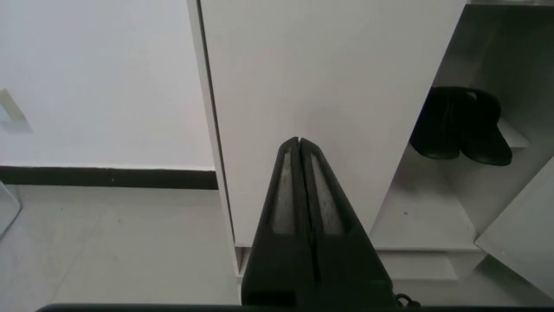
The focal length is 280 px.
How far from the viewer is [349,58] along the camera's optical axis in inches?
10.21

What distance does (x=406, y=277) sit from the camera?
1.903 ft

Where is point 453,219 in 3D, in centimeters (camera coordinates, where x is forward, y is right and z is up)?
(53.5, 33.4, -11.4)

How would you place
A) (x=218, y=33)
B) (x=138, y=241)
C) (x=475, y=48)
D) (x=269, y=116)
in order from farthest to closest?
1. (x=138, y=241)
2. (x=475, y=48)
3. (x=269, y=116)
4. (x=218, y=33)

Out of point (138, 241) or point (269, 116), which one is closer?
point (269, 116)

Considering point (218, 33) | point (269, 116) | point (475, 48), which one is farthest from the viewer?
point (475, 48)

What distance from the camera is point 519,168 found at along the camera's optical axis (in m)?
0.419

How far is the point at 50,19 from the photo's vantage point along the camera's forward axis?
478 mm

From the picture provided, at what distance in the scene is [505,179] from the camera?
1.462 feet

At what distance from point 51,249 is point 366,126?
690mm

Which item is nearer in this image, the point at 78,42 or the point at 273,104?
the point at 273,104

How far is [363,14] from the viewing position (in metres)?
0.234

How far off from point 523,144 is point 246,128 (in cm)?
39.7

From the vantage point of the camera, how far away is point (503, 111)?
45.6 cm

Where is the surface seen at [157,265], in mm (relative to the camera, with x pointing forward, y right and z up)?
(584, -244, -219)

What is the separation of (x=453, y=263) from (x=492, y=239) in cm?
15.3

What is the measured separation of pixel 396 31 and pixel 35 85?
65.7cm

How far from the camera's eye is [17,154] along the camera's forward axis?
67.3cm

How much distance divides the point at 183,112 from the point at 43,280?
43.2 centimetres

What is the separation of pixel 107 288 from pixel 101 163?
292 millimetres

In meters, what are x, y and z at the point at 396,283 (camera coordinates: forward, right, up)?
(0.580, 0.247, -0.255)

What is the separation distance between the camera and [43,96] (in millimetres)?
572

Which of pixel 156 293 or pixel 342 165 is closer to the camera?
pixel 342 165
